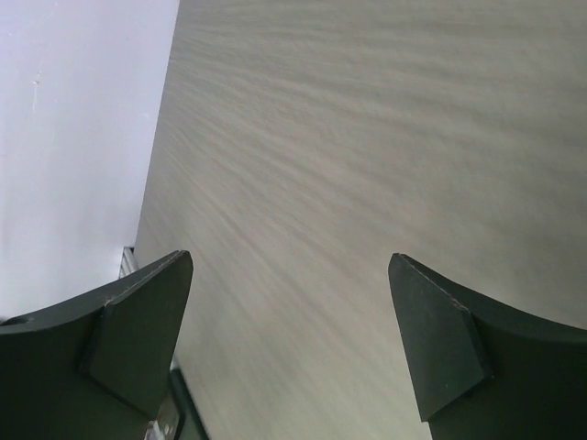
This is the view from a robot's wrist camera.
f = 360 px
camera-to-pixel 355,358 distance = 23.3 centimeters
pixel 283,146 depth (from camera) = 31.0 centimeters
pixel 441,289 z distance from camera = 10.2 centimeters
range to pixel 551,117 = 15.3 centimeters
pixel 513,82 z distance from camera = 16.6 centimeters
